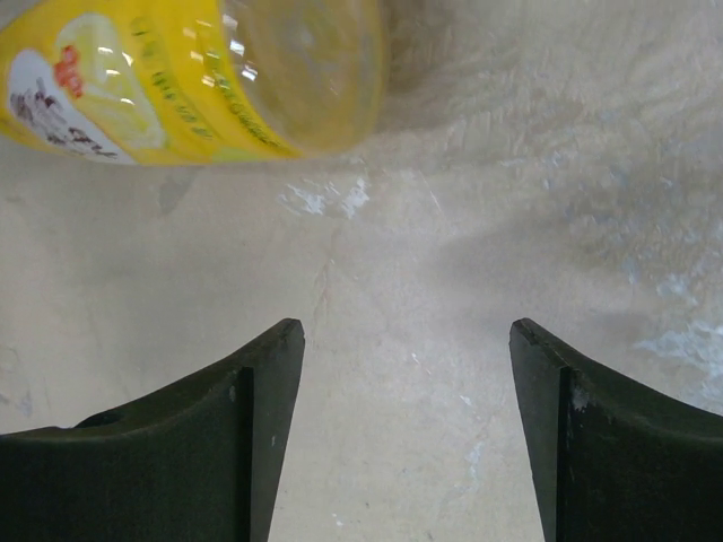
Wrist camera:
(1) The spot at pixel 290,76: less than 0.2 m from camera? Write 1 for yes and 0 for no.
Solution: 1
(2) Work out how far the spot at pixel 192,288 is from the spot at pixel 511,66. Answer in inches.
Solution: Just about 7.3 in.
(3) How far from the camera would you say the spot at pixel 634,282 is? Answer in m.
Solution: I'd say 0.155 m.
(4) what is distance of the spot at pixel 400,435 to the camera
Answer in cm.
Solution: 22.0 cm from the camera.
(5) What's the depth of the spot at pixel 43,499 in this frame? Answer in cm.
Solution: Approximately 5.2 cm.
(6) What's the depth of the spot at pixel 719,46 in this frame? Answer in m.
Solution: Its depth is about 0.128 m.
